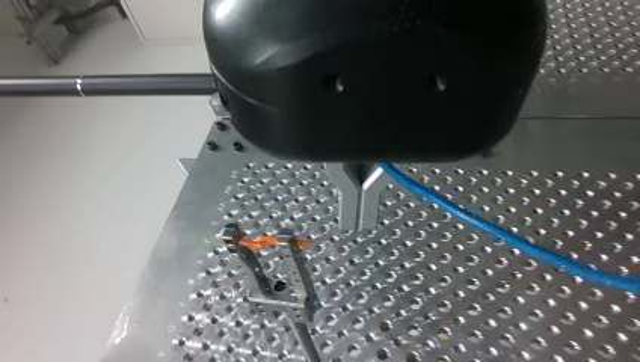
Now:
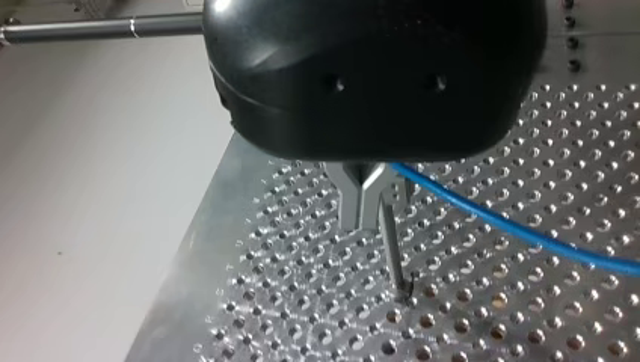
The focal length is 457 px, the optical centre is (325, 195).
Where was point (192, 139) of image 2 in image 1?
[147, 178]
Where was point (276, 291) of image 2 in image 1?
out of view
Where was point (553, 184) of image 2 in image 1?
[461, 269]
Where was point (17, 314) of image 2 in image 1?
out of view
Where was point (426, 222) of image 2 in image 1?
[348, 306]
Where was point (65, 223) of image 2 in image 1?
[12, 267]
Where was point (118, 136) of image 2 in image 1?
[70, 174]
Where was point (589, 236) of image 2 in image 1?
[490, 321]
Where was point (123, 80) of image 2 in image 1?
[76, 116]
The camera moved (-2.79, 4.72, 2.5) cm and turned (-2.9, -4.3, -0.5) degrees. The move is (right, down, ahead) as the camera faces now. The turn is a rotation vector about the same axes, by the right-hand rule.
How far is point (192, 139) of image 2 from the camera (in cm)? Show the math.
Same point in image 1: (147, 178)
Lens distortion: small
With the camera's turn undone = (147, 178) rotated by (2.9, 4.3, 0.5) degrees = (185, 154)
Parallax in y = 154 - 139 = 15 px
Pixels from centre = 154 - 195 = -41 px
Depth = (focal length * move down - pixels from centre * move ahead) / parallax = (457 * 4.72 - (-41) * 2.5) / 15 = (2157.04 - (-102.5)) / 15 = 2259.54 / 15 = 150.6 cm
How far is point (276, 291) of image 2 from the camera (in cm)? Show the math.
Same point in image 1: out of view, so can't triangulate
Estimated depth ~ 31.3 cm
